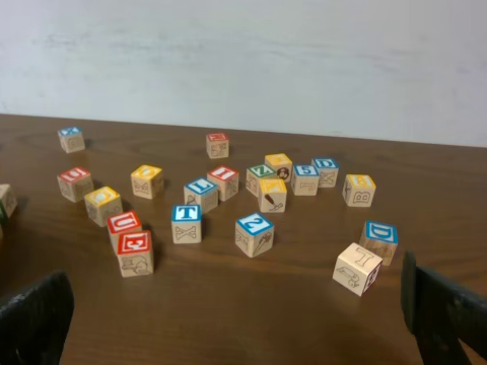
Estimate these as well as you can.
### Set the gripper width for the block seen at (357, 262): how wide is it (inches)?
1.4 inches

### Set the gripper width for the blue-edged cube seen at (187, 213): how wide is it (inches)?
1.2 inches

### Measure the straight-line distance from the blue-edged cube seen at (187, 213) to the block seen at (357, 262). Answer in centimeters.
17.4 centimeters

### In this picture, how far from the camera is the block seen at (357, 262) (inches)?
11.7 inches

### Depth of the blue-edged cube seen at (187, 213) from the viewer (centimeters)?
34.8 centimeters

